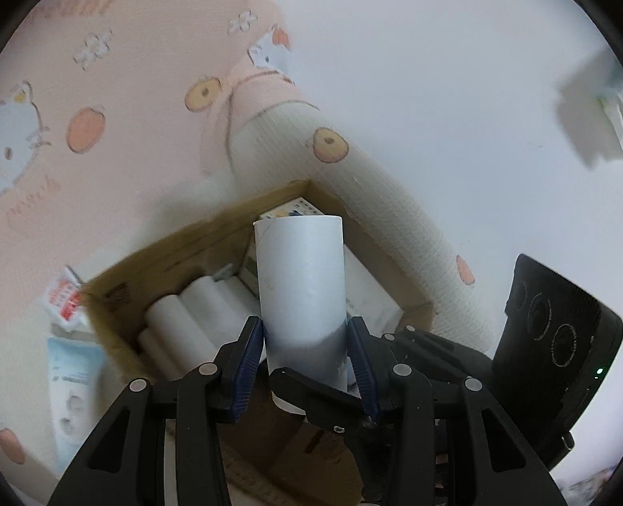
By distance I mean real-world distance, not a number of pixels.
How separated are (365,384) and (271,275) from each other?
5.8 centimetres

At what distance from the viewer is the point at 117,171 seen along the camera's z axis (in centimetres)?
27.6

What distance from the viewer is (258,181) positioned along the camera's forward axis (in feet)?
1.175

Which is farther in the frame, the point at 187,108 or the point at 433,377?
the point at 187,108

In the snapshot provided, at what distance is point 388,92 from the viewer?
0.318 m

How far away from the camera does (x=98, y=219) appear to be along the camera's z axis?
26.8 cm

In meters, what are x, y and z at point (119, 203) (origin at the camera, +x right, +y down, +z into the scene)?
(-0.300, -0.079, 0.294)

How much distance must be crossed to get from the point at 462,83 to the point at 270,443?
0.579m

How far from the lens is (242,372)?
78 millimetres

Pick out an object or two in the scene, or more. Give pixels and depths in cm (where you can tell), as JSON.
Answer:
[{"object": "cardboard box", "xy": [162, 254], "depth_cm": 16.5}, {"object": "pale blue tube", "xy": [300, 282], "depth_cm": 10.1}, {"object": "pink blanket", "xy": [126, 94]}]

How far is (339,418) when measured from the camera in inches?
3.21

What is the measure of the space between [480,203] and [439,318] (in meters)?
0.192

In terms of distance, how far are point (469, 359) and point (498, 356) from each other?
24 millimetres

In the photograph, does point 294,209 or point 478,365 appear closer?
point 478,365

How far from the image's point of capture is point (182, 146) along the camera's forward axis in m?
0.355

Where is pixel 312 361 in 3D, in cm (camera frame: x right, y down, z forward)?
(0.1, 4.9, 10.4)

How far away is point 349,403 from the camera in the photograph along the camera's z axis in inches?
3.26

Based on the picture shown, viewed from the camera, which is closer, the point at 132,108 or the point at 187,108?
the point at 132,108
